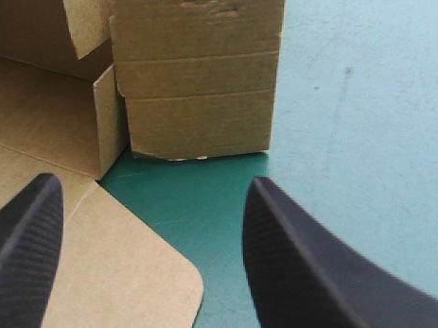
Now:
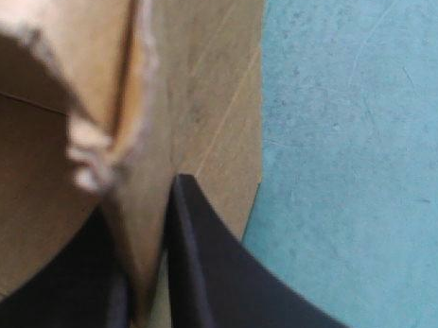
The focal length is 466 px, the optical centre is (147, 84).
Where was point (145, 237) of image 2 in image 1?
moved
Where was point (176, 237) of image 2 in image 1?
on the gripper
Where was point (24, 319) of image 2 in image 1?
on the gripper
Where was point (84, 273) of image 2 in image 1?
on the gripper
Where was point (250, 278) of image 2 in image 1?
on the gripper
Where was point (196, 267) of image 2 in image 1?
on the gripper
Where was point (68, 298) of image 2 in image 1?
on the gripper
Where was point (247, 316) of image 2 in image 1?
on the gripper
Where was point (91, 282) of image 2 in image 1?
on the gripper
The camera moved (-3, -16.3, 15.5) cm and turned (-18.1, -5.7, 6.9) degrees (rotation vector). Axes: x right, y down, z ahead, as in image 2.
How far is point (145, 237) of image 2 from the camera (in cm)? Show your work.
Same point in image 1: it moved, so can't triangulate
Depth by eye ≈ 8.9 cm
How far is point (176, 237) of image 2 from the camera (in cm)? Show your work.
Same point in image 1: it moves with the camera, so can't triangulate
Depth by eye ≈ 9.3 cm
